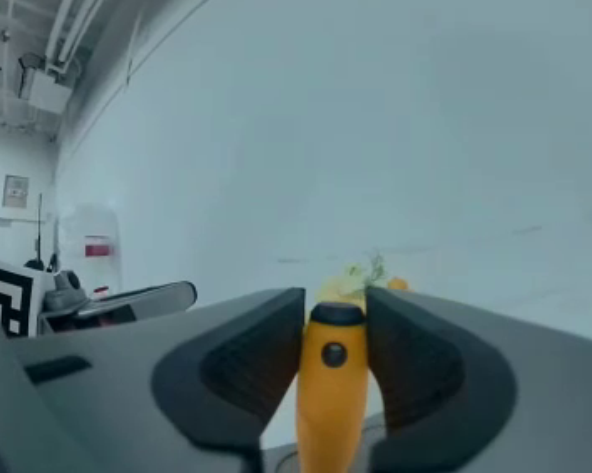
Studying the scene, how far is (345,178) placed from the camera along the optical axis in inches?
12.87

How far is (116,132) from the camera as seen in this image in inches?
38.27

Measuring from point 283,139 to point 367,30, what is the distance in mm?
208

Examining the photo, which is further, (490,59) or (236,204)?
(236,204)

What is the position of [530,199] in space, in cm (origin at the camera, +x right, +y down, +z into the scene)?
(24.1, -2.4, 19.5)

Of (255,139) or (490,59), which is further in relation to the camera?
(255,139)

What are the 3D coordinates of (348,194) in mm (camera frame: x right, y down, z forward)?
(70, -55, 332)

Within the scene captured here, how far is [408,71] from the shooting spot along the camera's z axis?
0.789 feet

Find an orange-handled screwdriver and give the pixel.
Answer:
[331, 408]

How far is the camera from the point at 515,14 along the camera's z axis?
0.480 ft

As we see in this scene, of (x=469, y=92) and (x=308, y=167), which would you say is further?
(x=308, y=167)

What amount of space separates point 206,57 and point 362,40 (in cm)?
43.3

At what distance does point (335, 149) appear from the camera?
32.3 cm

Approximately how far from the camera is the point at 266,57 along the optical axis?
38.1cm

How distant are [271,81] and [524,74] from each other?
378 millimetres

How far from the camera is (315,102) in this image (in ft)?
1.08

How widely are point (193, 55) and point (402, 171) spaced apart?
0.64 metres

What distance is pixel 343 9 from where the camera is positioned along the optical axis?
27.3 cm
